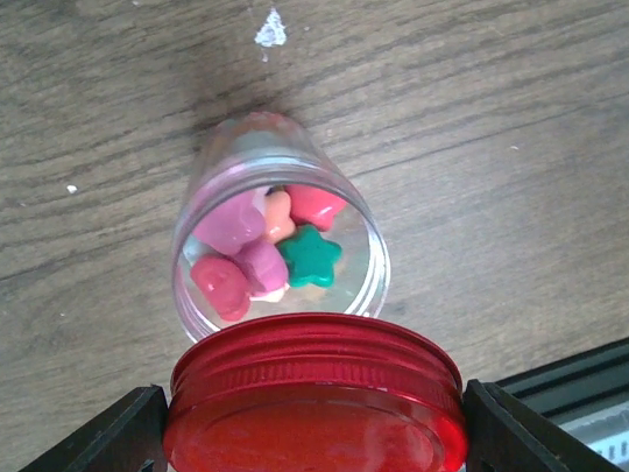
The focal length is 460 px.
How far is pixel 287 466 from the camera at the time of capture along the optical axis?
89mm

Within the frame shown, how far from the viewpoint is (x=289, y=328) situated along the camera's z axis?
0.257 feet

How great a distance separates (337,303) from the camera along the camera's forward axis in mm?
157

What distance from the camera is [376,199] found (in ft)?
0.828

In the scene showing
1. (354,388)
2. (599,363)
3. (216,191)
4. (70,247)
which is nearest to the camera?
(354,388)

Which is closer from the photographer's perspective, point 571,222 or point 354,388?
point 354,388

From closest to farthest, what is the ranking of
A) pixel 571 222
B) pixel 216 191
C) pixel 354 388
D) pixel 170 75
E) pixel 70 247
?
1. pixel 354 388
2. pixel 216 191
3. pixel 170 75
4. pixel 70 247
5. pixel 571 222

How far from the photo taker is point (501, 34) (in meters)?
0.228

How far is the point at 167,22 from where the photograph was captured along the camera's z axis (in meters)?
0.203

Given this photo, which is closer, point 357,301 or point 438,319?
point 357,301

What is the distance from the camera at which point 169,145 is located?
0.223 metres

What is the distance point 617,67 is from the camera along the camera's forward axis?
0.244 meters

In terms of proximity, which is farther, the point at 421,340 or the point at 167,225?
the point at 167,225

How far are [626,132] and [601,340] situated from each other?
15.1 centimetres

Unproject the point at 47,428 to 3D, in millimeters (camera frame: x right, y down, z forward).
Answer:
(-165, 118, 276)

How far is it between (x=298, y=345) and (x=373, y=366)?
0.042 ft

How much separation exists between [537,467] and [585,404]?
13.58 inches

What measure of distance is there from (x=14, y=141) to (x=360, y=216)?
174mm

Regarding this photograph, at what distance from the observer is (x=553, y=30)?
0.759 ft

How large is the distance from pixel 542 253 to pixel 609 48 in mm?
119

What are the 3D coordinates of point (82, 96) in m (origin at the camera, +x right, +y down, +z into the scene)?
(-0.107, -0.064, 0.209)

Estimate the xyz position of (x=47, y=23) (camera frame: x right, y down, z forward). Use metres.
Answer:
(-0.115, -0.091, 0.196)

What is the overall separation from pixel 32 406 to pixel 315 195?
228 millimetres
